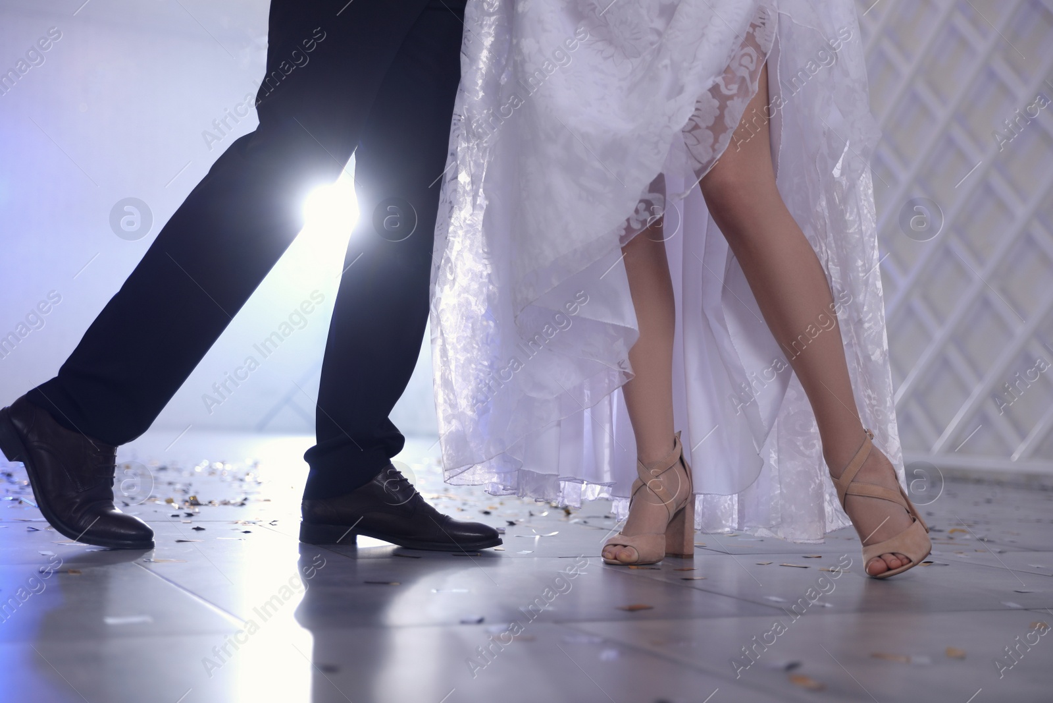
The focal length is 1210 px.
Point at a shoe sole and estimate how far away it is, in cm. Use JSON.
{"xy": [349, 537], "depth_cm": 176.4}
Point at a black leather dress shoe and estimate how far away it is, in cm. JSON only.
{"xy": [389, 518], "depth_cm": 171.9}
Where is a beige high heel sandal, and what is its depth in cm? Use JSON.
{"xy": [901, 541], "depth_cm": 154.2}
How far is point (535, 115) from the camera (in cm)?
165.9
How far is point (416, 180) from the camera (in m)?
1.78
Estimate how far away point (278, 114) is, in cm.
166.9
